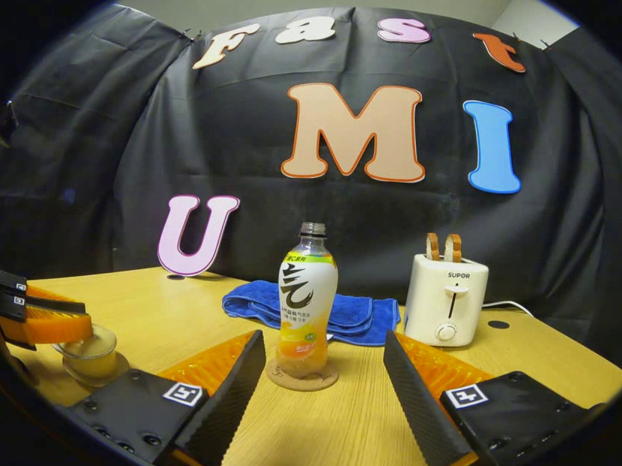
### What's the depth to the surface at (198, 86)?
59.4 centimetres

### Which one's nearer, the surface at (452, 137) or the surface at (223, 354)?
The surface at (223, 354)

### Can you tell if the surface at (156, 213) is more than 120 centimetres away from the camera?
No

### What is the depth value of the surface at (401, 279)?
46.8 centimetres

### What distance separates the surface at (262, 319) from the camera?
34.3 centimetres

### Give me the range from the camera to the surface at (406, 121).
42.3 centimetres

